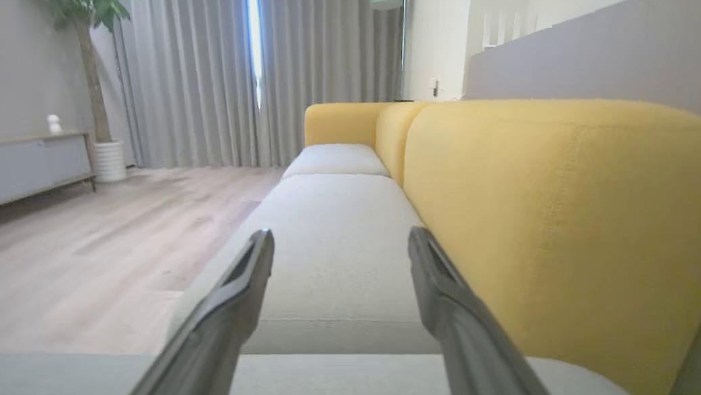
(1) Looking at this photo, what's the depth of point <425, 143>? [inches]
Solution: I'd estimate 46.0 inches.
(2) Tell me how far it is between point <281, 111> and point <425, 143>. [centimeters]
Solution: Close to 264.0 centimeters.
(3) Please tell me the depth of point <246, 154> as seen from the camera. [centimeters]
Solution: 360.7 centimeters.
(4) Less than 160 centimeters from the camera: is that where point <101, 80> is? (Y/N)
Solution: N
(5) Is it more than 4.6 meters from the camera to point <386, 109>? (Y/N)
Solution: N
